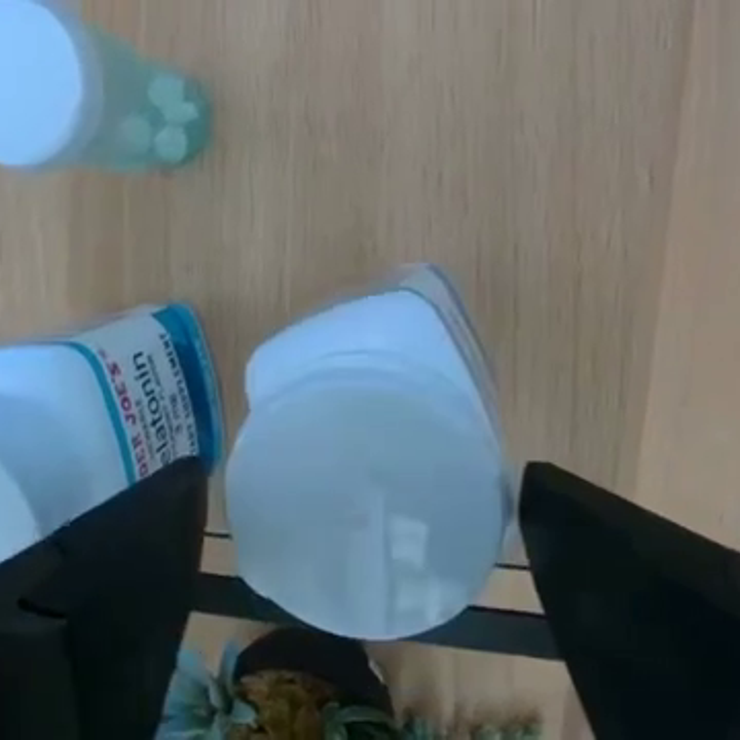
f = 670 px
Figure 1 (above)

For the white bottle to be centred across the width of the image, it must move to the right.
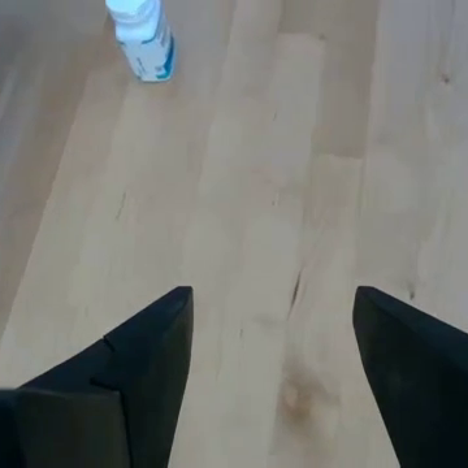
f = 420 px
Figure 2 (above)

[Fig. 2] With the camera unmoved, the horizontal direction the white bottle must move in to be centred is right.
